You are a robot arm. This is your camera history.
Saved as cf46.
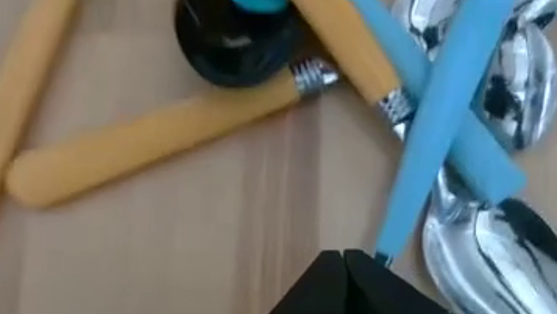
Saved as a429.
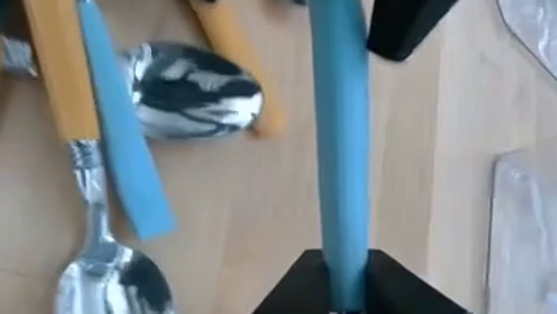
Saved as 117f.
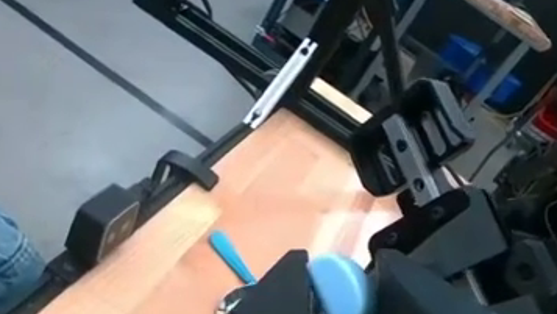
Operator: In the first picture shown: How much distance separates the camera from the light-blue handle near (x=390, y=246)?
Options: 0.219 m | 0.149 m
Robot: 0.149 m
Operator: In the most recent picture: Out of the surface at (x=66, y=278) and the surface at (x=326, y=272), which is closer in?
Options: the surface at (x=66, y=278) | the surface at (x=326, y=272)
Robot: the surface at (x=326, y=272)
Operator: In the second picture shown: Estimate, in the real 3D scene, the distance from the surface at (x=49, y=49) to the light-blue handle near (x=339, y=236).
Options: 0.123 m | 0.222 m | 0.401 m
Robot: 0.123 m
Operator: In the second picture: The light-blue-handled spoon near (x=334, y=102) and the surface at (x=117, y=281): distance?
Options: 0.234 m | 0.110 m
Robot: 0.110 m
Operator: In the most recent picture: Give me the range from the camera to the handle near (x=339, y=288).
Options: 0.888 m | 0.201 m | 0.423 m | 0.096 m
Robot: 0.096 m
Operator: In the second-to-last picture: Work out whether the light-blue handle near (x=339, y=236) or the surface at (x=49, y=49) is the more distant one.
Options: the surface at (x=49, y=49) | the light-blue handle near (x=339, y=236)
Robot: the surface at (x=49, y=49)
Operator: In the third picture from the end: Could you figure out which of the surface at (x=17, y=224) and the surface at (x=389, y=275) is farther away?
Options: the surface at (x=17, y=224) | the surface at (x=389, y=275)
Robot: the surface at (x=17, y=224)
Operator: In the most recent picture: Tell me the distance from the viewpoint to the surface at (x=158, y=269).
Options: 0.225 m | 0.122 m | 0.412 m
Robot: 0.412 m
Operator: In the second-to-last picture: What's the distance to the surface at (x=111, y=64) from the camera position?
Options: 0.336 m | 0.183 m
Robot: 0.183 m
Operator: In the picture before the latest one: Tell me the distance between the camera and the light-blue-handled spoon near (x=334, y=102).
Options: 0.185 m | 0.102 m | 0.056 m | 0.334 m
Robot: 0.102 m
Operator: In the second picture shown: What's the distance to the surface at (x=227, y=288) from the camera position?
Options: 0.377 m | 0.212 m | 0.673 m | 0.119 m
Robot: 0.212 m
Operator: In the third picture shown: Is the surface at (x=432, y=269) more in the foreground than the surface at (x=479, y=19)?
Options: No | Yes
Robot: Yes
